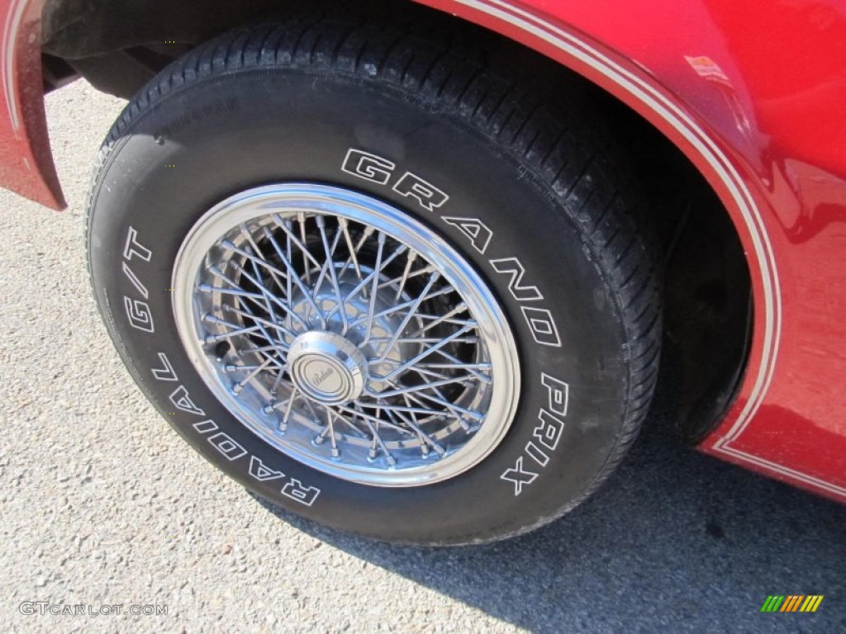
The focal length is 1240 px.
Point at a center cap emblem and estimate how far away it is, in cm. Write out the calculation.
Position in the image: (327, 366)
Edges: (291, 344), (362, 390)
Apparent size = sqrt((362 - 291)**2 + (390 - 344)**2) = 85 px
Real size ~ 9.2 cm
Distance = focal length * real size / apparent size = 1240 * 9.2 / 85 = 134.2 cm
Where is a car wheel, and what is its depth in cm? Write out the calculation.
Position in the image: (376, 282)
Edges: (117, 121), (634, 434)
Apparent size = sqrt((634 - 117)**2 + (434 - 121)**2) = 604 px
Real size ~ 62.3 cm
Distance = focal length * real size / apparent size = 1240 * 62.3 / 604 = 127.9 cm
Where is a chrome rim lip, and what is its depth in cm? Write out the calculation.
Position in the image: (397, 232)
Edges: (197, 221), (512, 419)
Apparent size = sqrt((512 - 197)**2 + (419 - 221)**2) = 372 px
Real size ~ 38.4 cm
Distance = focal length * real size / apparent size = 1240 * 38.4 / 372 = 128.0 cm
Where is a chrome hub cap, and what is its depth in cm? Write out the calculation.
Position in the image: (345, 333)
Edges: (187, 235), (502, 435)
Apparent size = sqrt((502 - 187)**2 + (435 - 235)**2) = 373 px
Real size ~ 40.5 cm
Distance = focal length * real size / apparent size = 1240 * 40.5 / 373 = 134.6 cm
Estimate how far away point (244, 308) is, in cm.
137.8
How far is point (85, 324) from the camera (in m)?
1.74
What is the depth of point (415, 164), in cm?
117.5
